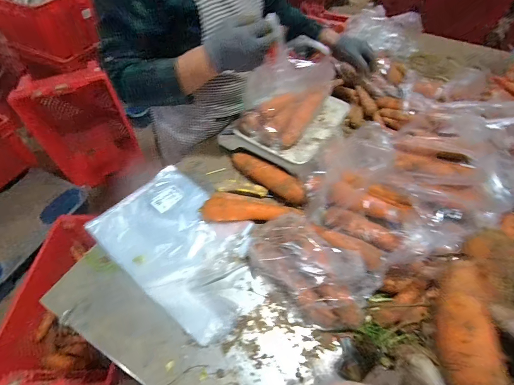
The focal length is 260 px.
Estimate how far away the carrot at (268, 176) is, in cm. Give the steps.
Endpoints: (231, 155), (306, 202)
True size ≈ 21.7 cm
Size in the image = √((306 − 231)² + (202 − 155)²) = 89 px
Distance from the camera = focal length × true size ÷ size in the image = 260 × 21.7 ÷ 89 = 63.4 cm
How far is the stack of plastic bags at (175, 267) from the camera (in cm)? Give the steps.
Endpoints: (132, 193), (249, 311)
True size ≈ 36.0 cm
Size in the image = √((249 − 132)² + (311 − 193)²) = 166 px
Distance from the camera = focal length × true size ÷ size in the image = 260 × 36.0 ÷ 166 = 56.4 cm
